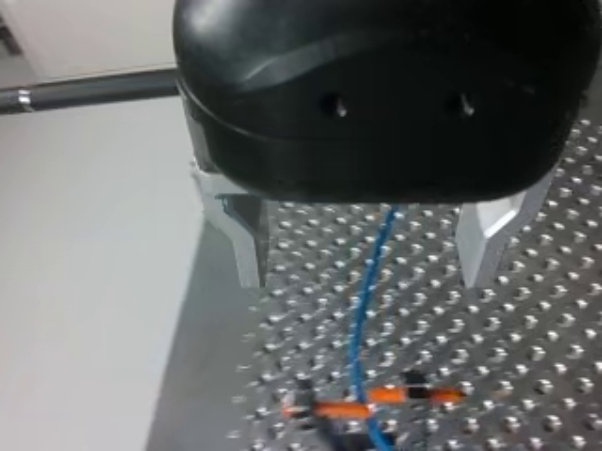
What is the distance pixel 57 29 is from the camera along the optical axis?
1.861 meters

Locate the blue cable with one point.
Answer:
(362, 314)

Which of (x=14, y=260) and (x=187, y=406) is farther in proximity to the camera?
(x=14, y=260)

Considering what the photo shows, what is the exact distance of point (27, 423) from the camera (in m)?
0.344

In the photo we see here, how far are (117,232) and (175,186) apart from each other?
0.061 meters

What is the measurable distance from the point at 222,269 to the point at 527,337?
197 millimetres

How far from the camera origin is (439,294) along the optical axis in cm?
34.4

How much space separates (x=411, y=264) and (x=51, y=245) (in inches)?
10.87

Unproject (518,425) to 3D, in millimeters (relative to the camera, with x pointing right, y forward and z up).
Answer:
(109, 284, -101)

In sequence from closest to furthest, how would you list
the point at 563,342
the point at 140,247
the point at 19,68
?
the point at 563,342 < the point at 140,247 < the point at 19,68

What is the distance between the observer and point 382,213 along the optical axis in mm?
399

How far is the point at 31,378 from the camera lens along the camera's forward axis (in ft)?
1.200

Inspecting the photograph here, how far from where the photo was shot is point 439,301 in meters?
0.340

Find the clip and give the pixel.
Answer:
(375,397)

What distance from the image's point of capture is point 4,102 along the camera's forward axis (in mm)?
649

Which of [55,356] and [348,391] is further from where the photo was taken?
[55,356]

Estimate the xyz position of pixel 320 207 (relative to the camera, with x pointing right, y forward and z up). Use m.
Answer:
(0.014, 0.413, 0.013)

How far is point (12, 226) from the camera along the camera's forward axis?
0.473 metres

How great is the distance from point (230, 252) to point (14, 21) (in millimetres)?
1805
